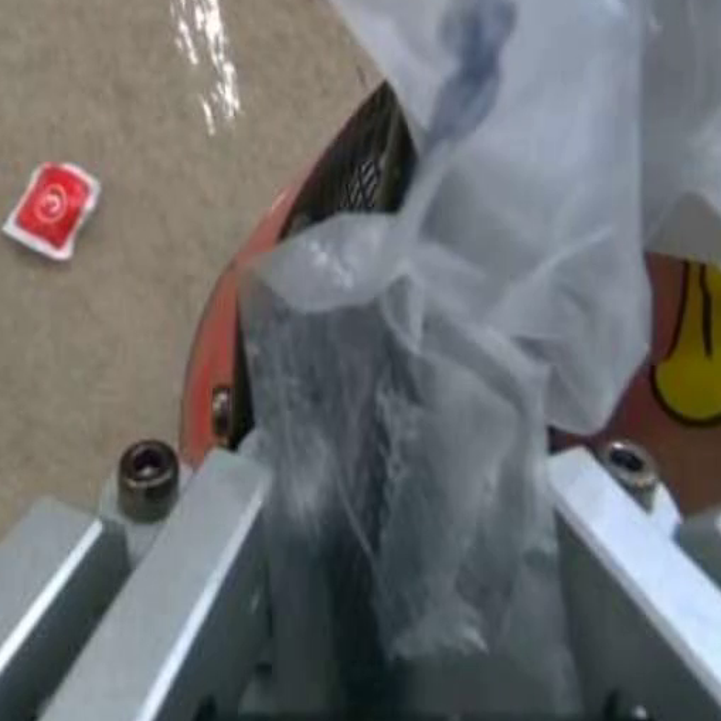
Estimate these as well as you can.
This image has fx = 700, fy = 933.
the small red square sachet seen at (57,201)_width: 4.2 centimetres
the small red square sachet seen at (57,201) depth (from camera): 45.5 centimetres
